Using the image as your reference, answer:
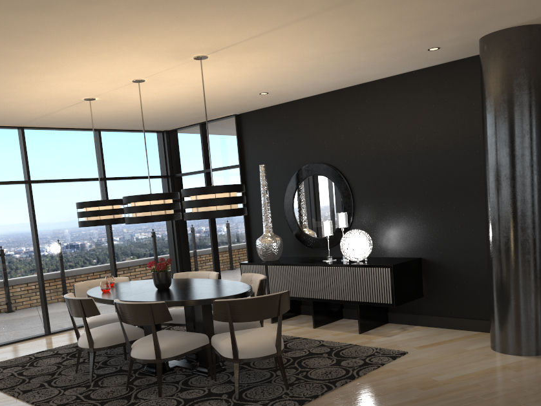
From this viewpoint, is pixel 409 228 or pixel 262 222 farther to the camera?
pixel 262 222

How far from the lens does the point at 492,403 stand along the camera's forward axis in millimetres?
3849

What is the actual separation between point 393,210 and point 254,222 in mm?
2180

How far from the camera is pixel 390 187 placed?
6.46 meters

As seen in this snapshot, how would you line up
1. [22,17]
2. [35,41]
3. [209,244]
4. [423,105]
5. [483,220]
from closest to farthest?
1. [22,17]
2. [35,41]
3. [483,220]
4. [423,105]
5. [209,244]

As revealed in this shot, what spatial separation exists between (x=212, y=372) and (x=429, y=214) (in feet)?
9.50

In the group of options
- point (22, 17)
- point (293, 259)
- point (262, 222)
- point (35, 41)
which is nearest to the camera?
point (22, 17)

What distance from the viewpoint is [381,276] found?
19.3ft

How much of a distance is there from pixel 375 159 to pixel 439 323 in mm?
1948

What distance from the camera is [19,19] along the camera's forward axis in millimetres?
3570

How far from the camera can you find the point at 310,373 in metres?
4.78

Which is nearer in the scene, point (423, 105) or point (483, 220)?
point (483, 220)

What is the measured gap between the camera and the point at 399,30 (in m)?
4.63

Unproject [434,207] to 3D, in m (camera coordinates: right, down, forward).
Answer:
(1.73, 0.05, 6.12)

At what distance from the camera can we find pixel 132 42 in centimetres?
428

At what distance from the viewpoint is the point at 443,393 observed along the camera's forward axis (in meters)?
4.12

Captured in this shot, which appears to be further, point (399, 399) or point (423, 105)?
point (423, 105)

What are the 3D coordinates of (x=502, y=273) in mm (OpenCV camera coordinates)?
(2011, 611, 4976)

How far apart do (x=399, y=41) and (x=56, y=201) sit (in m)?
4.96

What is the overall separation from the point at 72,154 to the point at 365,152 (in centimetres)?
400

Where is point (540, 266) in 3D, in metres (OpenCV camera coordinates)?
(2.27, 0.54, 4.86)

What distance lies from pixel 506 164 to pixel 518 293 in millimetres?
1096

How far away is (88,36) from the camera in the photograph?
403cm
